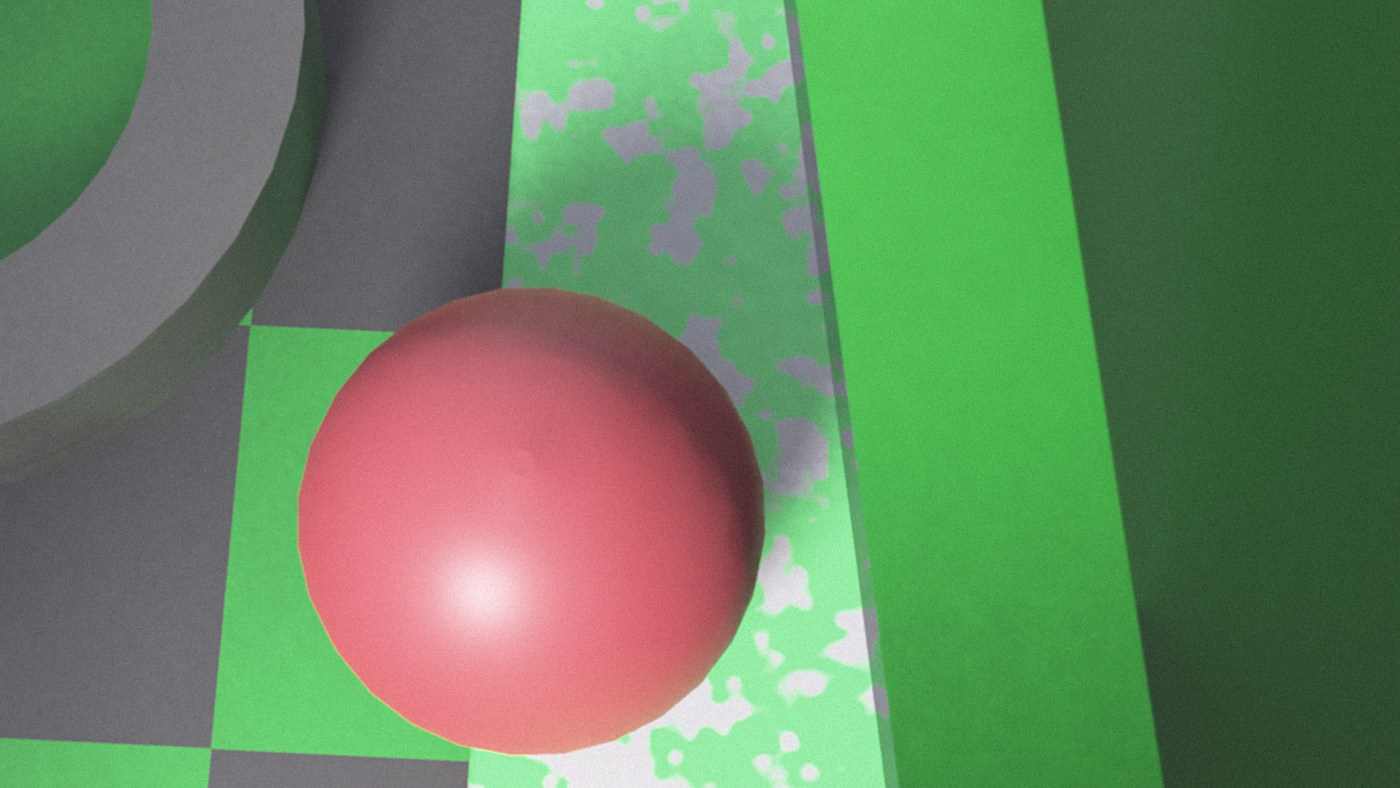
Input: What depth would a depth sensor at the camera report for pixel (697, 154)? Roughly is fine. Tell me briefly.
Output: 40cm.
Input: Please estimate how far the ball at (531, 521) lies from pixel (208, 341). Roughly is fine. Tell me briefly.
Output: Straight line: 8cm.
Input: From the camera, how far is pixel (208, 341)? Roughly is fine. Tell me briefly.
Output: Close to 38cm.
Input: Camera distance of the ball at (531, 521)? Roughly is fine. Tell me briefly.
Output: Looks like 33cm.
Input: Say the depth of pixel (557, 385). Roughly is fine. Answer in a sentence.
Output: It's roughly 33cm from the lens.
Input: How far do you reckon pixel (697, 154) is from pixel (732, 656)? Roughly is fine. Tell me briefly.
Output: Roughly 7cm in a straight line.
